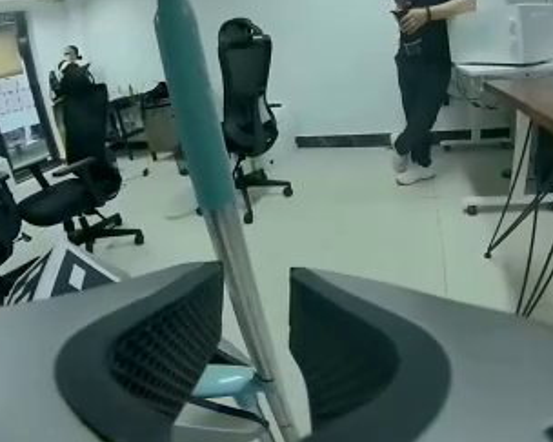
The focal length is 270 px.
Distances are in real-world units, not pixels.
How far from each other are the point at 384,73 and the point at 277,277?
1799 mm

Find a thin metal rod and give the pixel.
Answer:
[244,290]

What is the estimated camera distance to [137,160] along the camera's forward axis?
324.1 cm

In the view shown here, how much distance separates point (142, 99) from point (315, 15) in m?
2.095

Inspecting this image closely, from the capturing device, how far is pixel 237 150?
1.524 metres

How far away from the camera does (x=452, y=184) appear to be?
63.54 inches

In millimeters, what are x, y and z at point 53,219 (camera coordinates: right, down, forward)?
(-1104, 60, 1173)

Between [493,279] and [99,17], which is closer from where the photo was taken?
[493,279]

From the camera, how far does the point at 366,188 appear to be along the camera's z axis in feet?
5.947

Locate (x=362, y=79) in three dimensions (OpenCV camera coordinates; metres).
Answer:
(0.752, -1.143, 2.047)

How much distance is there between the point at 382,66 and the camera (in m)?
1.925

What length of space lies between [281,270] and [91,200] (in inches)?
41.05

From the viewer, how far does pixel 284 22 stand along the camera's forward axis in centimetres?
198.4

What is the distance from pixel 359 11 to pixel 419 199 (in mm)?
1521

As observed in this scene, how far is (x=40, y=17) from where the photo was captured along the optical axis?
247.7 cm

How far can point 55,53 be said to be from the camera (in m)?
2.909

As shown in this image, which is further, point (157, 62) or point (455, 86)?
point (157, 62)

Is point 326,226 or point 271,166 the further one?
point 271,166
